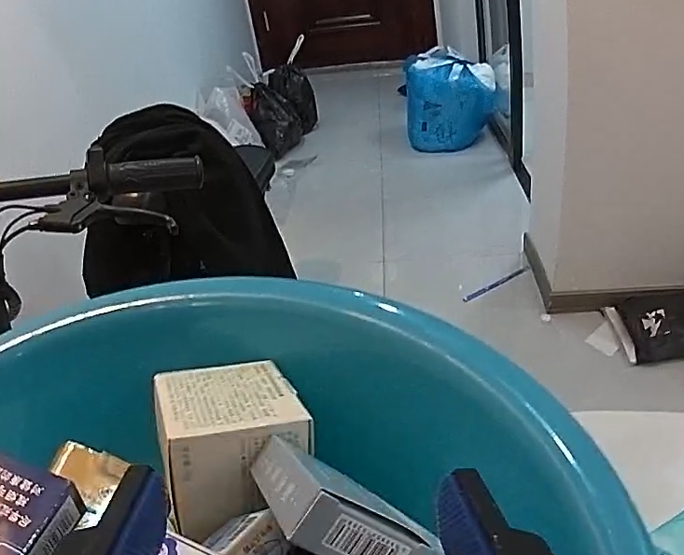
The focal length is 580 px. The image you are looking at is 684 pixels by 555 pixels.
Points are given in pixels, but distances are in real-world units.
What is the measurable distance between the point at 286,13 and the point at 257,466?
3.789 metres

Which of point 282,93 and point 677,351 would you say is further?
point 282,93

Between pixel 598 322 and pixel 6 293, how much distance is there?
1.363m

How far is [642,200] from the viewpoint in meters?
1.267

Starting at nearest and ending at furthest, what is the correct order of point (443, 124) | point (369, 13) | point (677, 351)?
1. point (677, 351)
2. point (443, 124)
3. point (369, 13)

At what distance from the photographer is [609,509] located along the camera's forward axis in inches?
5.78

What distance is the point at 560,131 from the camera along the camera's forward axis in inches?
48.92

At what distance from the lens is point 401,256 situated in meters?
1.785

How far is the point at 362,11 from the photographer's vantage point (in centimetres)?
348.7

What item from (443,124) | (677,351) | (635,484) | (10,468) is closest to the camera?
(10,468)

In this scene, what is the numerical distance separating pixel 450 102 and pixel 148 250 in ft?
5.514

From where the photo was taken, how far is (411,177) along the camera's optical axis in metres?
2.233

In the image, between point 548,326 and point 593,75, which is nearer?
point 593,75

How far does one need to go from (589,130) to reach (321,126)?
1.823 m

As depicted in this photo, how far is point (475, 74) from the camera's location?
2276mm

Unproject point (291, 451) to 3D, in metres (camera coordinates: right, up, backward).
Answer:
(-0.017, -0.059, -0.188)

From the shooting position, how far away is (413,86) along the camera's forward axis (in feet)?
7.757

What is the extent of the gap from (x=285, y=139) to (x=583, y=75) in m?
1.670

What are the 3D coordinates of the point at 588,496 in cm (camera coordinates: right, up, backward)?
(7.5, -6.4, -15.2)

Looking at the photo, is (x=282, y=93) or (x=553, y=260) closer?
(x=553, y=260)

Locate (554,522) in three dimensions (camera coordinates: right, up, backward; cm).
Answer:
(6.6, -7.2, -15.4)

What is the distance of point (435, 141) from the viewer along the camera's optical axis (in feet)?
7.858

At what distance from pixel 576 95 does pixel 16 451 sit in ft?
4.027
